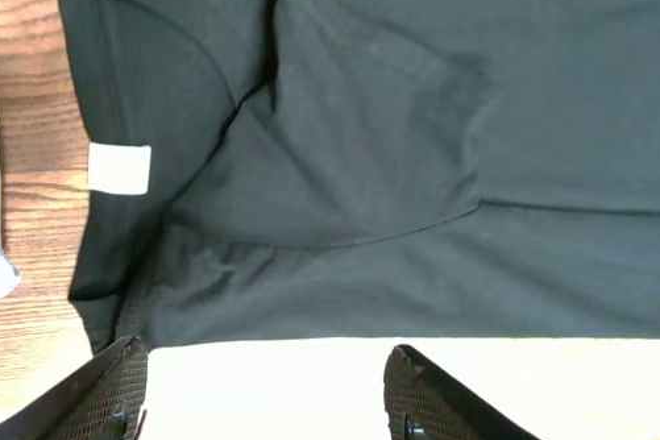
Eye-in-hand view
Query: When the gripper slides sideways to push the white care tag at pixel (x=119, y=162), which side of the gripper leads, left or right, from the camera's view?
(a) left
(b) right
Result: a
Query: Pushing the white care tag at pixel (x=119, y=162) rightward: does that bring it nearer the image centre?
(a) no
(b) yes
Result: b
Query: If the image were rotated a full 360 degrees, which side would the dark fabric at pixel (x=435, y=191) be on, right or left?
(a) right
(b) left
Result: a
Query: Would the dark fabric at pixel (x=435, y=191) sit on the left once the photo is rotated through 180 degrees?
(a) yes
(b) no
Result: a
